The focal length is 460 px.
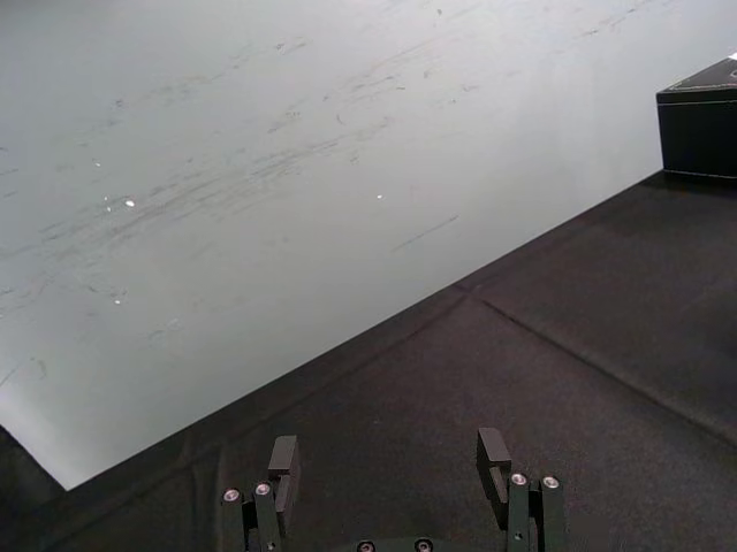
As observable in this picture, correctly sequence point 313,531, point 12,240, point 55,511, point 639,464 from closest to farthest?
point 639,464 < point 313,531 < point 55,511 < point 12,240

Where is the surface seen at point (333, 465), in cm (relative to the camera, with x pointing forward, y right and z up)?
(36.7, -3.2, -15.3)

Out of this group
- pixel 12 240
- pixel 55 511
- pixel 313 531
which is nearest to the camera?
pixel 313 531

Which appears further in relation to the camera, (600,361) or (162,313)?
(162,313)

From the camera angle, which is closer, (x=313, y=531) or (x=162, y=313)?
(x=313, y=531)

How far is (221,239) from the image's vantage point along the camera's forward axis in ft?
2.069

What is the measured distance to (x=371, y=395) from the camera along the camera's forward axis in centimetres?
42.9

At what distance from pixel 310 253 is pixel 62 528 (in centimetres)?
41.4

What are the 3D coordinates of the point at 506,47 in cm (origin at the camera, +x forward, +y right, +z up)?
(63.7, 18.7, 32.1)

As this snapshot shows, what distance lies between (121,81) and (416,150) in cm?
39.4

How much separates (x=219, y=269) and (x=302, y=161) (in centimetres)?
19.1

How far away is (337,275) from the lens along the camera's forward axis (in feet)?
2.217

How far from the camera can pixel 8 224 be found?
1.944 feet

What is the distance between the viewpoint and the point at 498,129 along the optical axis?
2.183ft

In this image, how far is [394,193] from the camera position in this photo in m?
0.658

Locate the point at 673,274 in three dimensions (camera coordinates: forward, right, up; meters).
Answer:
(0.404, 0.268, 0.002)

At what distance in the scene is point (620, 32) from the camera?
0.663 m

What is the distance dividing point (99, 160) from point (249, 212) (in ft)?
0.654

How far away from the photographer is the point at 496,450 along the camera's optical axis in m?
0.161

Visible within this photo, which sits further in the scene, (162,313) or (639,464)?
(162,313)

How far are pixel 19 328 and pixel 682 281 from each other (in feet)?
2.592

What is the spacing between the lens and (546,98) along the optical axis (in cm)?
67.0

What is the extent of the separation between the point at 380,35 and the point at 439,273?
34.4 cm
